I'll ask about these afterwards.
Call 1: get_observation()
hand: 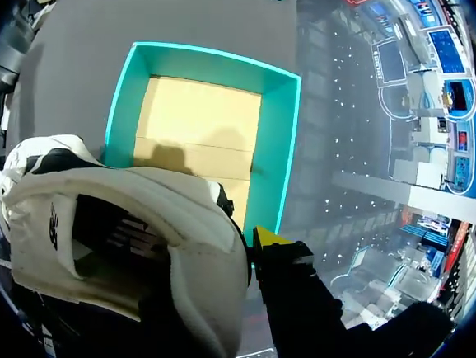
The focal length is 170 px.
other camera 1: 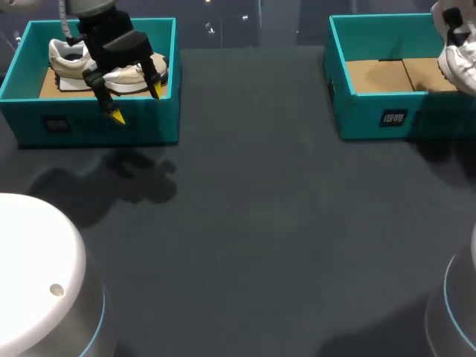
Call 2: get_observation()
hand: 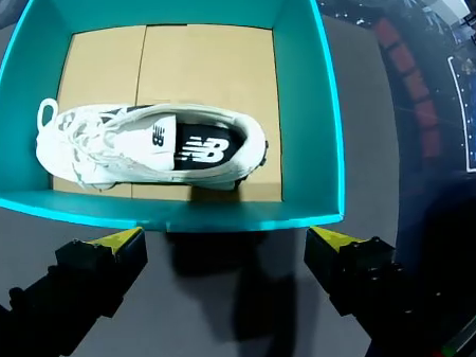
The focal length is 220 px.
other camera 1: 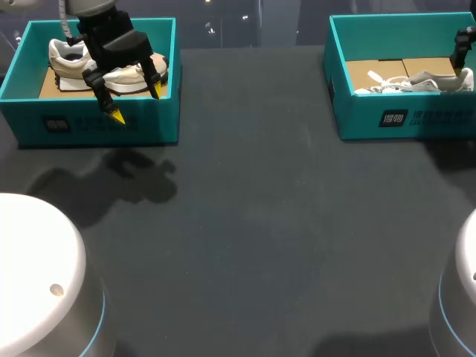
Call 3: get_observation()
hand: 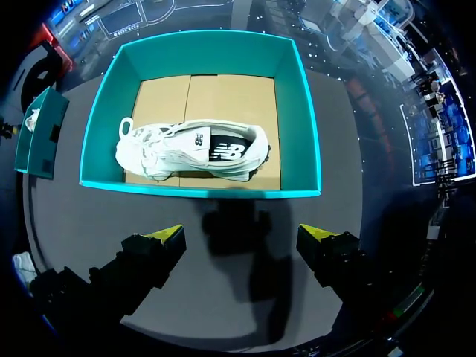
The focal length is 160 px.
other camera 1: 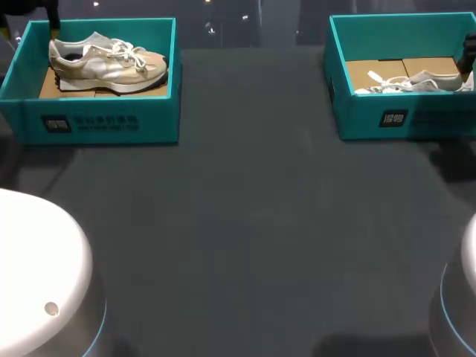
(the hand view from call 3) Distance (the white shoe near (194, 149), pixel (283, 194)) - 13.6 centimetres
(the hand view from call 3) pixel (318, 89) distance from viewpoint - 38.3 centimetres
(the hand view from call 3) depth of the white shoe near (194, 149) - 21.7 centimetres
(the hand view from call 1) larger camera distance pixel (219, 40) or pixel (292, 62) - pixel (292, 62)
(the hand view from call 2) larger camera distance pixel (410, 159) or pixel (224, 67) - pixel (410, 159)
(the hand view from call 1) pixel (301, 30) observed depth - 38.8 centimetres
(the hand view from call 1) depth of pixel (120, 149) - 25.2 centimetres
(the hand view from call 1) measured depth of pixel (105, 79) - 27.2 centimetres
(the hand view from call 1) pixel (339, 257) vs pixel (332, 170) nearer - pixel (332, 170)
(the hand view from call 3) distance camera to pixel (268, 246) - 31.2 centimetres
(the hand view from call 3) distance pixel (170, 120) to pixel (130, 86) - 14.9 centimetres
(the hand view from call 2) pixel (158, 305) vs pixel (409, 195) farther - pixel (409, 195)
